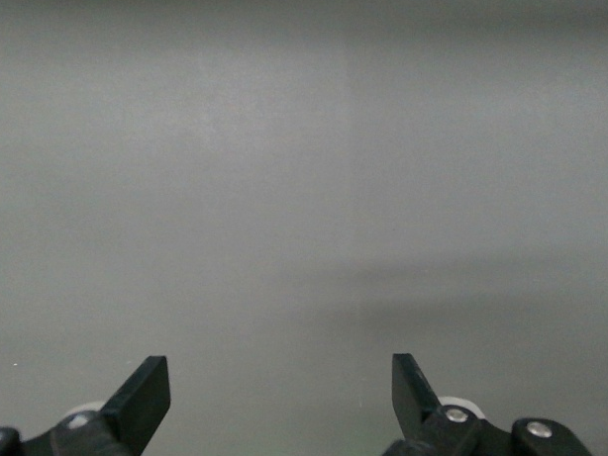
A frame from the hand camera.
> Judge whether the table near <281, 389> lies more than 60 in away from the camera. Yes or no?
no
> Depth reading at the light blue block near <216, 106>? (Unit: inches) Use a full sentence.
I can't find the light blue block in this picture.
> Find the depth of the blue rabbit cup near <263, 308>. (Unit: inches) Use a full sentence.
The camera can't see the blue rabbit cup from here.
